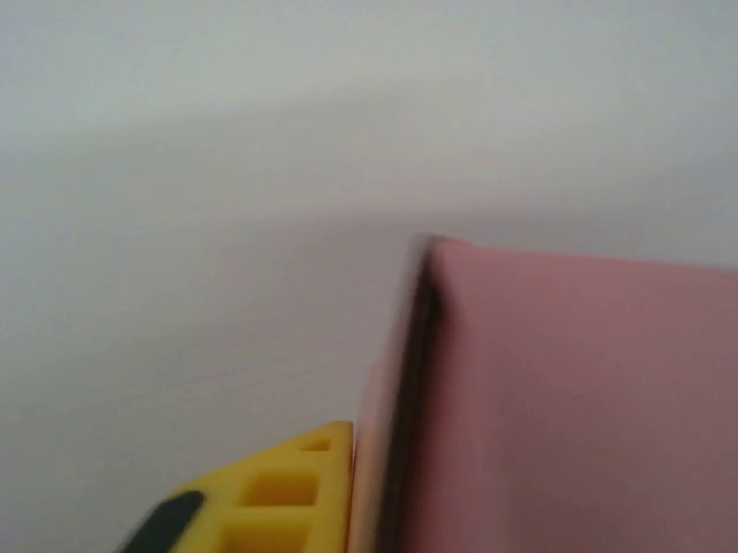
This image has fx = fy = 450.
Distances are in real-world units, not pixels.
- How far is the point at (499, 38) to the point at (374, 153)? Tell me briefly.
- Roughly 9.6 cm in a straight line.
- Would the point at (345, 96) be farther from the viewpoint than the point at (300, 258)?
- Yes
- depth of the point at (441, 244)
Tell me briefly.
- The depth is 15.9 cm.
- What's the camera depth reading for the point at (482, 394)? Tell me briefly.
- Roughly 13.7 cm from the viewpoint.
